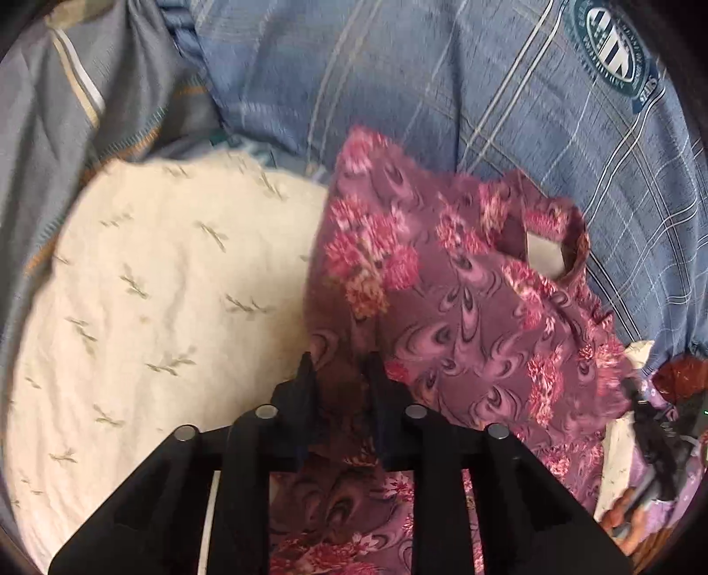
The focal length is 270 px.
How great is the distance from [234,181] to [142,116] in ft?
0.38

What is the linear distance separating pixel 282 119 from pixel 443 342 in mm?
206

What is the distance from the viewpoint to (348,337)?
0.378ft

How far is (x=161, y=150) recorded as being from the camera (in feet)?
0.51

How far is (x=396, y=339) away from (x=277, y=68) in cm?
21.6

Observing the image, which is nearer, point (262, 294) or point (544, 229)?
point (262, 294)

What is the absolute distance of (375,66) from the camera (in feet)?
0.50

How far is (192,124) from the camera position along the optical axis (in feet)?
0.57

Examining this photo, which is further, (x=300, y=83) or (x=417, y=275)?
(x=300, y=83)

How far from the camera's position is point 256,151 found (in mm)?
203

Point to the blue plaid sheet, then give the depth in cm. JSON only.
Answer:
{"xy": [442, 89], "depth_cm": 15.6}

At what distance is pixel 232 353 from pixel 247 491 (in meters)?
0.07

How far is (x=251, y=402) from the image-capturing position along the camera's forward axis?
0.349ft

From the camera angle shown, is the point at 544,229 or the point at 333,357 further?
the point at 544,229

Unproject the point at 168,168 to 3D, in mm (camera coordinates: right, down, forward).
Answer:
(-111, -77, 134)

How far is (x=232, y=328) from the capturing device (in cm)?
11.7

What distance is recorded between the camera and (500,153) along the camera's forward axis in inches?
7.05

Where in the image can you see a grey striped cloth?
[66, 110]

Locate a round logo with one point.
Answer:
[617,48]

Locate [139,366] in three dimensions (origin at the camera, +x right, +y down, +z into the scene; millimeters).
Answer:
(-94, 35, 96)
